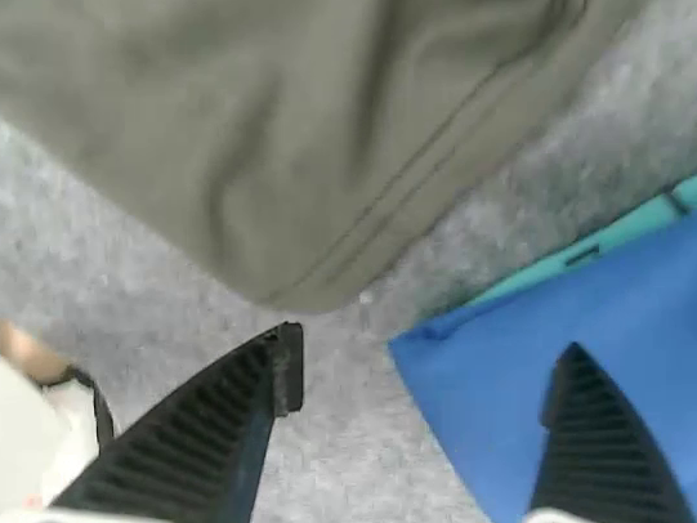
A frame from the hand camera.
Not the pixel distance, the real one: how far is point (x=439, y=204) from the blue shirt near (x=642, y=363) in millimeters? approximately 77 millimeters
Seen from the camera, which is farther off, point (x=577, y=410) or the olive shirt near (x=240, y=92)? the olive shirt near (x=240, y=92)
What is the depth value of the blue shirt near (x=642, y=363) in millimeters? approximately 170 millimeters
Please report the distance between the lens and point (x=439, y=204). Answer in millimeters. approximately 196 millimeters
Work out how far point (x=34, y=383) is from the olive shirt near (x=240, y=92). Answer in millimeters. approximately 159 millimeters
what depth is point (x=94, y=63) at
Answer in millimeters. approximately 182 millimeters
